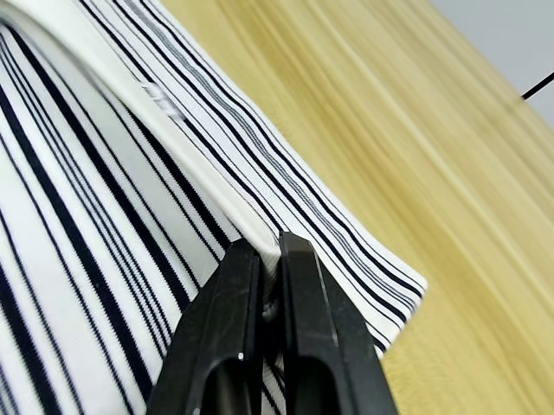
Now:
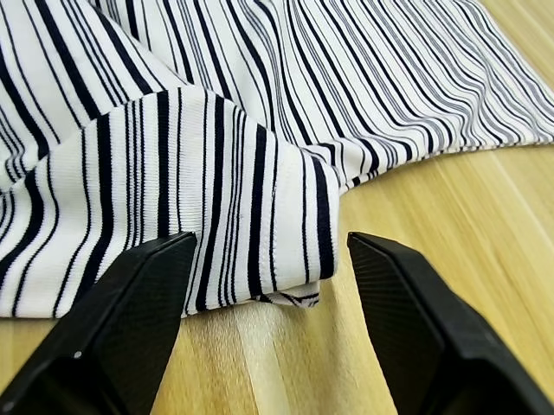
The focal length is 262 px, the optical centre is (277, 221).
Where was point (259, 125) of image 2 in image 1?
moved
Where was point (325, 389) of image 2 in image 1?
out of view
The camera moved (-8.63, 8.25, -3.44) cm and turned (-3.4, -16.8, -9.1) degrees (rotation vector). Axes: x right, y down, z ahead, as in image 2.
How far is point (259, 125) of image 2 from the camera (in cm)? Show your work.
Same point in image 1: it moved, so can't triangulate
Depth by eye: about 11.5 cm
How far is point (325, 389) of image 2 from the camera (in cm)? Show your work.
Same point in image 1: out of view, so can't triangulate
Depth by eye: about 9.9 cm
